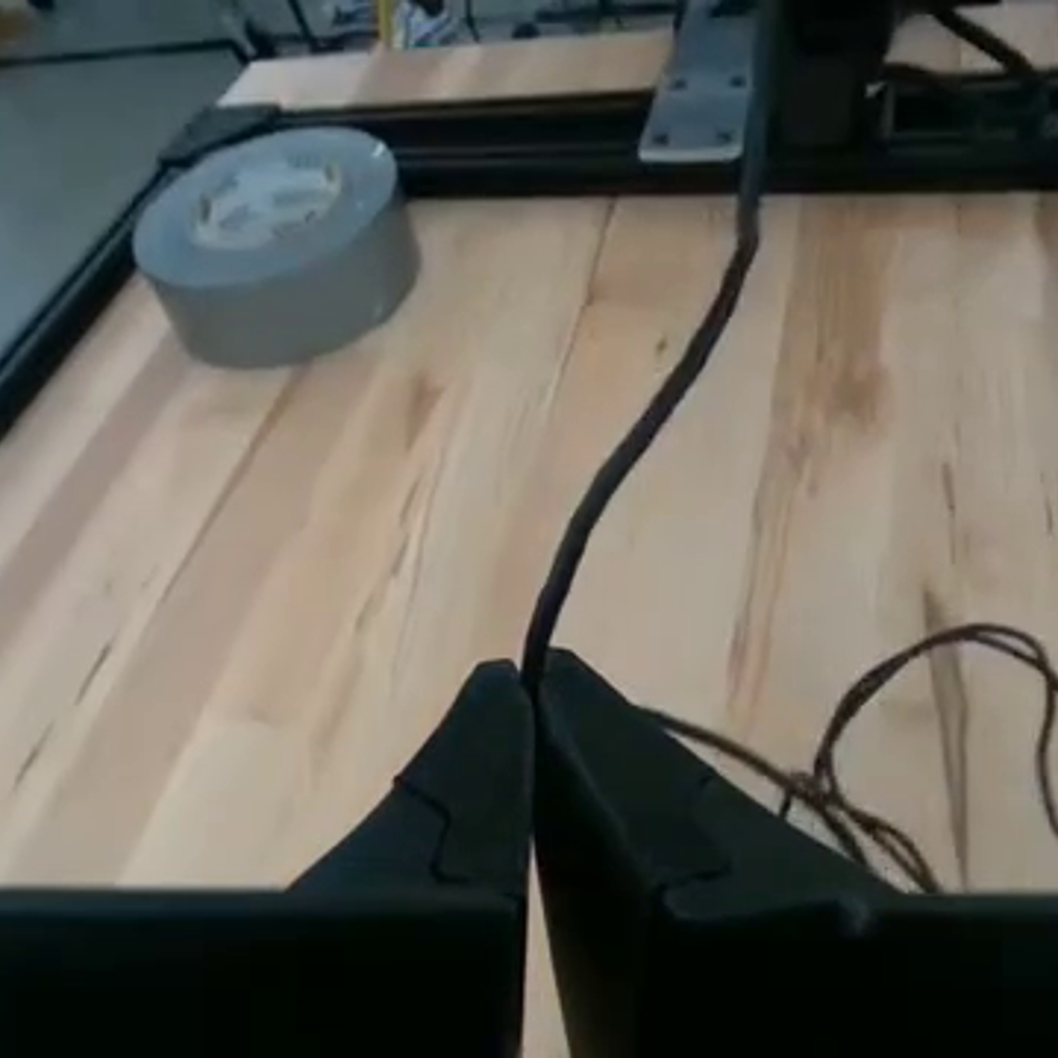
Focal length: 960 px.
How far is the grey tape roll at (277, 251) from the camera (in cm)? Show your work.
Actual size ≈ 12.3 cm
Edge pixels: (154, 287), (404, 212)
Apparent size = √((404 - 154)² + (287 - 212)²) = 261 px
Distance = focal length · actual size / apparent size = 960 · 12.3 / 261 = 45.2 cm
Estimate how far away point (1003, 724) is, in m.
0.28
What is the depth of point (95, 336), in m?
0.51
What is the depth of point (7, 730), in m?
0.36
